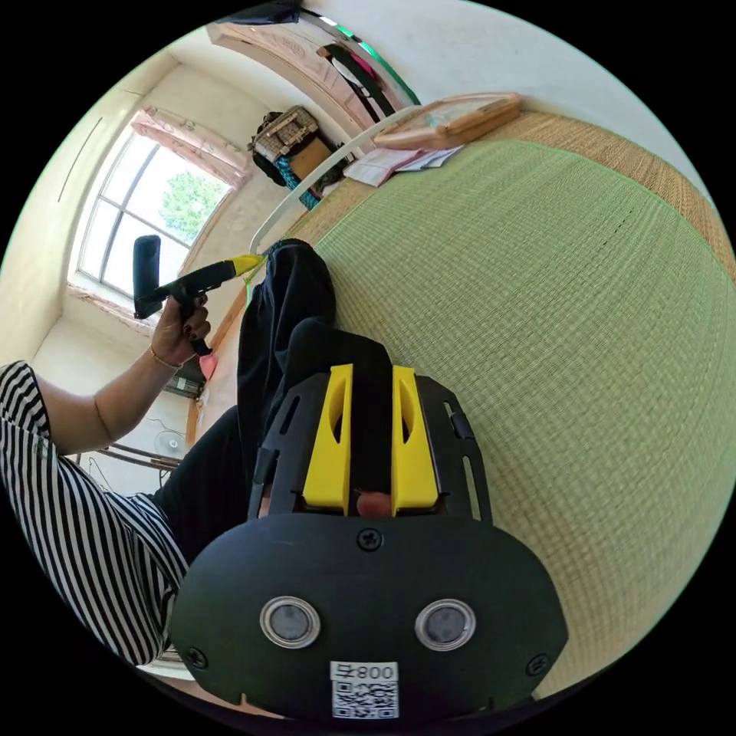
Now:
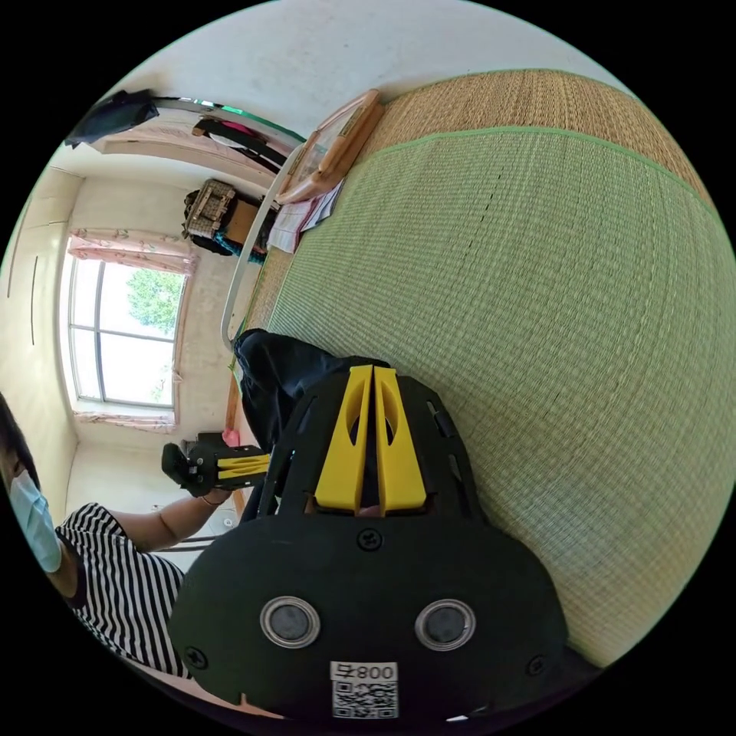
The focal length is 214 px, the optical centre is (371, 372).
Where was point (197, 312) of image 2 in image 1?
[225, 228]
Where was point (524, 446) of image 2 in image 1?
[628, 437]
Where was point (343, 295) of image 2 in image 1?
[444, 232]
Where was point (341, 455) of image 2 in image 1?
moved
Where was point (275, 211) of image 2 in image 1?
[347, 162]
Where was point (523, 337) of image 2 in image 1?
[640, 335]
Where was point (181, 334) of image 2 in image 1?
[201, 243]
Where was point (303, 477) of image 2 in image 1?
on the gripper
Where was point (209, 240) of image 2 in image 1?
[269, 163]
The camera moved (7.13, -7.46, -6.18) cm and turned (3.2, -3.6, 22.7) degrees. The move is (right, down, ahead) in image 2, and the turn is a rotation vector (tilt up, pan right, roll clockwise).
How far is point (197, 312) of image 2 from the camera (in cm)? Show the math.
Match in image 1: (225, 228)
Lens distortion: too large to triangulate
Estimated depth ≈ 201.9 cm
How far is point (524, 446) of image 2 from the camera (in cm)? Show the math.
Match in image 1: (628, 437)
Lens distortion: too large to triangulate
Estimated depth ≈ 12.1 cm
